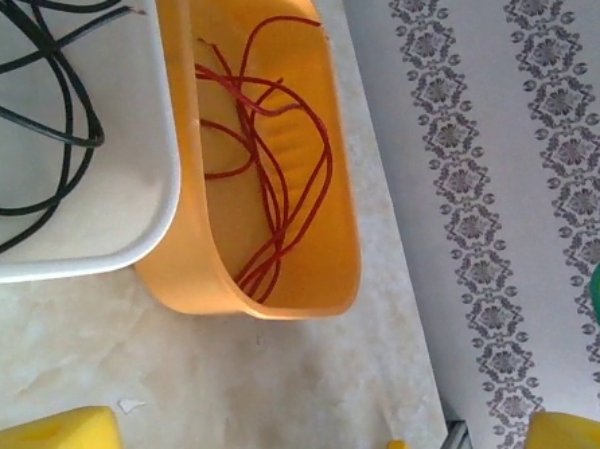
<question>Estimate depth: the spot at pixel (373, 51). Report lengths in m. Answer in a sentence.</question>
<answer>Looking through the camera, the spot at pixel (373, 51) is about 0.706 m away.</answer>
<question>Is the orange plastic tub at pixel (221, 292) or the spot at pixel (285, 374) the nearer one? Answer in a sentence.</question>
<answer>The orange plastic tub at pixel (221, 292) and the spot at pixel (285, 374) differ in depth, and the closer of them is the orange plastic tub at pixel (221, 292).</answer>
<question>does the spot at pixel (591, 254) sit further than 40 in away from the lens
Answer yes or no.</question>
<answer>No</answer>
